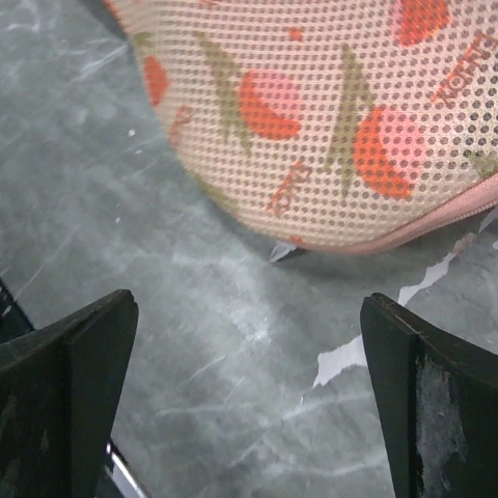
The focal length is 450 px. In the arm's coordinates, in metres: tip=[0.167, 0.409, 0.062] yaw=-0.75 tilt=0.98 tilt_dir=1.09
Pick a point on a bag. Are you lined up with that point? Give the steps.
Bag: at (365, 116)
Where the gripper would land if lowered vertically: (293, 297)
Error right in the image ≈ 0.040 m
Error up in the image ≈ 0.059 m
Image right, in the arm's axes = (cos(yaw), sin(yaw)) = (cos(-0.75), sin(-0.75)) = (0.732, -0.682)
Image up, in the arm's axes = (-sin(yaw), cos(yaw)) = (0.682, 0.732)
Move = error right × image right + error up × image up = 0.040 × (0.732, -0.682) + 0.059 × (0.682, 0.732) = (0.070, 0.016) m
Target = tip + move = (0.167, 0.409) + (0.070, 0.016) = (0.237, 0.425) m
Length of the move = √(0.070² + 0.016²) = 0.072 m
Lined up (within 0.02 m)? 0.072 ≥ 0.02, so no
